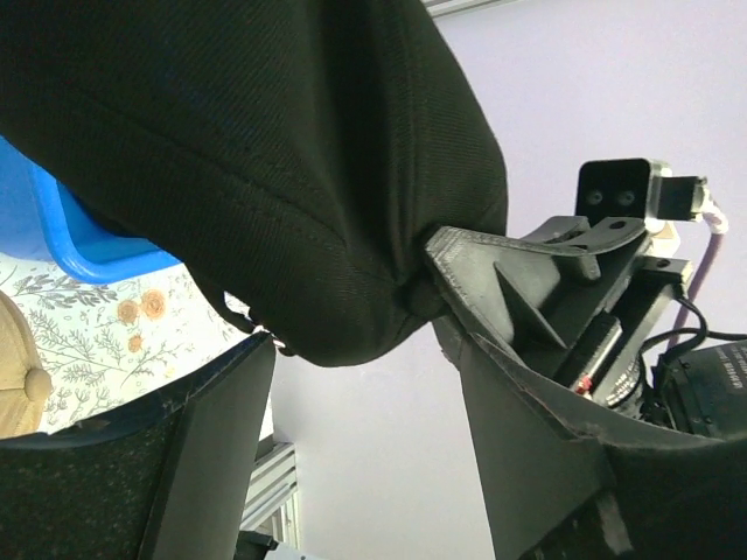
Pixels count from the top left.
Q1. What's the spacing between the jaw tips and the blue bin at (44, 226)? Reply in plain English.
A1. Measured from the fingertips, the blue bin at (44, 226) is 30.6cm away.

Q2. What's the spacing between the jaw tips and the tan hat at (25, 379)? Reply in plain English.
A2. Measured from the fingertips, the tan hat at (25, 379) is 18.2cm away.

